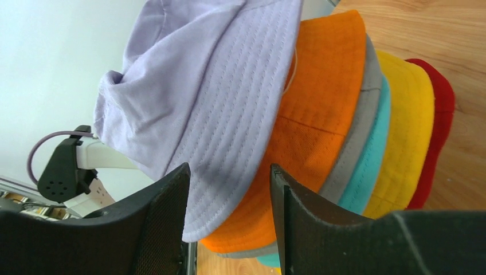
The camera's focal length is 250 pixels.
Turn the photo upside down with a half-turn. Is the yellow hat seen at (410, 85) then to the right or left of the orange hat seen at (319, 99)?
Left.
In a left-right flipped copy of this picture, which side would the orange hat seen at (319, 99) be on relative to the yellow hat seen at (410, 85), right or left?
Right.
